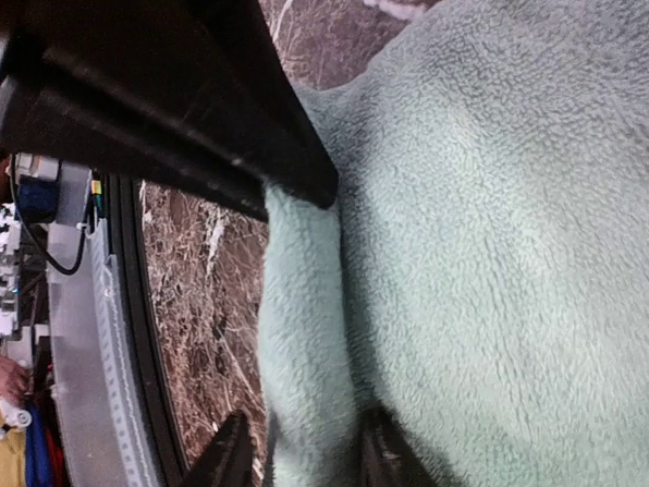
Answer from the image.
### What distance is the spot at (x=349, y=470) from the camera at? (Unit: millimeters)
Around 84 millimeters.

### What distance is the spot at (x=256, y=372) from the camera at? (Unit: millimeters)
Around 140 millimeters.

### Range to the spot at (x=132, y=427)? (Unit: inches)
Around 8.8 inches.

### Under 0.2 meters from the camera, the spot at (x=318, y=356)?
Yes.

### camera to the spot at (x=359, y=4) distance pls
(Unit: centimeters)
Around 12.2 centimeters.

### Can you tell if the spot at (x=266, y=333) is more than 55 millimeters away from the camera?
Yes.

